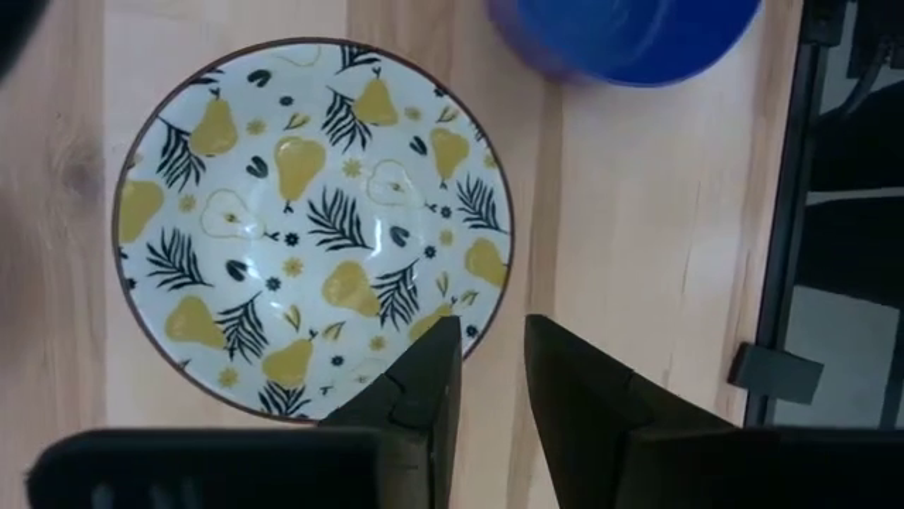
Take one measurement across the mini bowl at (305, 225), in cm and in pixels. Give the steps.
True size ~ 12.3 cm
Edge pixels: (129, 302), (489, 141)
Apparent size = sqrt((489 - 129)**2 + (302 - 141)**2) = 394 px
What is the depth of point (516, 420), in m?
0.229
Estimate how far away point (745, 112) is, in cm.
24.0
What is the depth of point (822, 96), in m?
0.247
